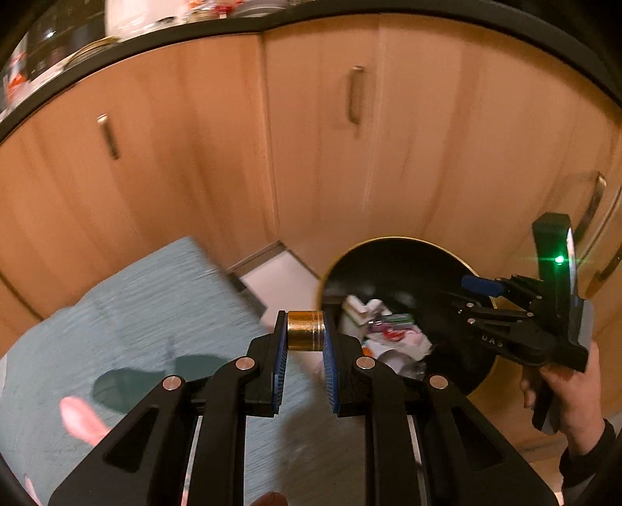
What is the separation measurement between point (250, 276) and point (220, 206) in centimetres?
30.3

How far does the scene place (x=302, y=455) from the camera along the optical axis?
5.01 inches

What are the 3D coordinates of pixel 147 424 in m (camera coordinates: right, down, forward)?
(-0.044, 0.045, 0.043)

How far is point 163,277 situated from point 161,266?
0.76 inches

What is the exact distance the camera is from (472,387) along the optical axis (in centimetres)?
18.7

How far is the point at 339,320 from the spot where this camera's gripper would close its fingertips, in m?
0.256

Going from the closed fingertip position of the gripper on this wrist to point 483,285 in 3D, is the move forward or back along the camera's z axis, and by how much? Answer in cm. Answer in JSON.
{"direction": "forward", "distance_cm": 8.5}

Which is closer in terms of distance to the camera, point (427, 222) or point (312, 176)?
point (427, 222)

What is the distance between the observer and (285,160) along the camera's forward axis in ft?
1.849

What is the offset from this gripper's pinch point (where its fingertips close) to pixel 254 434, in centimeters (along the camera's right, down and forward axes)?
(-3.6, 9.1, 0.7)

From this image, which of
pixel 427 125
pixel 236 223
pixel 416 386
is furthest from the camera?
pixel 236 223

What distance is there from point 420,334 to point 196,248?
0.372m

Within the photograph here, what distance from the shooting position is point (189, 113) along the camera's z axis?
1.306 ft

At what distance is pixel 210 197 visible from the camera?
1.862ft

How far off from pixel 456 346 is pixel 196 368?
0.344 m

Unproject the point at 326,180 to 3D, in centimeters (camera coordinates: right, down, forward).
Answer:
(4.4, -17.0, 48.1)

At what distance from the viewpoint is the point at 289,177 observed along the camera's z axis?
58.7 cm

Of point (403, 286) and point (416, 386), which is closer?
point (416, 386)

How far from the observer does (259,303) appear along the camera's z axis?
1.502 feet

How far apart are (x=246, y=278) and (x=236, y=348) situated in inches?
25.71

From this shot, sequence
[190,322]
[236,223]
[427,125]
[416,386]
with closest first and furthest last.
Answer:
[416,386] < [190,322] < [427,125] < [236,223]

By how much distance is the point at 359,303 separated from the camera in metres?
0.358

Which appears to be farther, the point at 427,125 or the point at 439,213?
the point at 439,213

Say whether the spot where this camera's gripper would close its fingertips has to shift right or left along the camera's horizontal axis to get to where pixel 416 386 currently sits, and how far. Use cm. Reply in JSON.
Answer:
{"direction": "right", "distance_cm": 3.7}

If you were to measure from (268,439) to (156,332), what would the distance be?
0.138m

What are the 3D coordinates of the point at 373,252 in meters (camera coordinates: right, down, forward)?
(0.098, -0.012, 0.334)

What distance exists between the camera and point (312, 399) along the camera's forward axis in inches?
6.24
